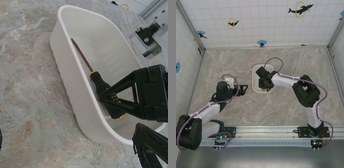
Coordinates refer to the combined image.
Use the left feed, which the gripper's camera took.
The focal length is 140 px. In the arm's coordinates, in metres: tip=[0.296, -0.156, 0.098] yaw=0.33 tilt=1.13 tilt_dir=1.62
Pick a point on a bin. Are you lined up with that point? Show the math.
Bin: pixel (69, 79)
Going straight down, the gripper lands at: (28, 149)
Error right in the picture ≈ 0.041 m
Error up in the picture ≈ 0.097 m
Picture right, in the arm's axes = (cos(yaw), sin(yaw)) = (cos(0.33), sin(0.33)) = (0.946, 0.324)
Picture up, in the arm's axes = (-sin(yaw), cos(yaw)) = (-0.324, 0.946)
Move = error right * picture right + error up * picture up = 0.041 * (0.946, 0.324) + 0.097 * (-0.324, 0.946) = (0.007, 0.105) m
New position = tip + move = (0.296, -0.156) + (0.007, 0.105) = (0.303, -0.051) m
Distance to move = sqrt(0.007^2 + 0.105^2) = 0.105 m
Lined up (within 0.02 m)? 0.105 >= 0.02, so no
